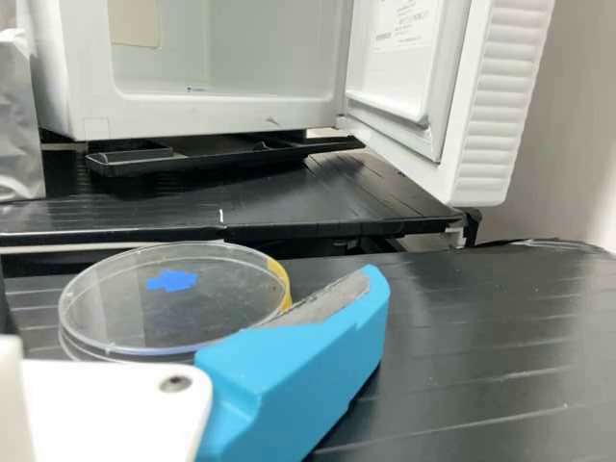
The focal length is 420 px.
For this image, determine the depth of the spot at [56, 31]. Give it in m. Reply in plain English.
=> By my estimate, the spot at [56, 31] is 0.308 m from the camera.
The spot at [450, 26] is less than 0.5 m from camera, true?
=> yes
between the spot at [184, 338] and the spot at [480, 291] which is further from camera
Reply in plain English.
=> Ranking the spot at [184, 338] and the spot at [480, 291] by depth, the farther comes out as the spot at [480, 291].
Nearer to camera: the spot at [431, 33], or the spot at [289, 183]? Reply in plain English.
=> Comparing the spot at [431, 33] with the spot at [289, 183], the nearer to the camera is the spot at [431, 33].
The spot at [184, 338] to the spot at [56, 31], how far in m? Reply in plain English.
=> Measured point to point, the spot at [184, 338] and the spot at [56, 31] are 0.281 m apart.
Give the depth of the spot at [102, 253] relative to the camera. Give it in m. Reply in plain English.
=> The camera sees the spot at [102, 253] at a depth of 0.277 m.
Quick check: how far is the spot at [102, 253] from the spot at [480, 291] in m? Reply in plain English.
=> The 3D distance between the spot at [102, 253] and the spot at [480, 291] comes to 0.231 m.
